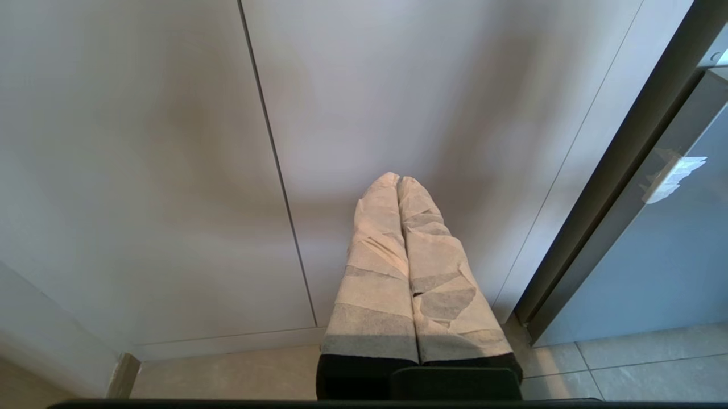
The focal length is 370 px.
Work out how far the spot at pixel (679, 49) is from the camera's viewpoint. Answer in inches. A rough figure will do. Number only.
19
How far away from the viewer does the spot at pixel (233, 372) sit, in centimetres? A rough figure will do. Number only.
100
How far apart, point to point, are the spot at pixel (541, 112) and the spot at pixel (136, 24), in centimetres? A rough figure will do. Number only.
51
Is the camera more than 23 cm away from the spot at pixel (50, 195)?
Yes
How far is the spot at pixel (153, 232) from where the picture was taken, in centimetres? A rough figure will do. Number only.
61
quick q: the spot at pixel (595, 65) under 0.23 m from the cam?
No
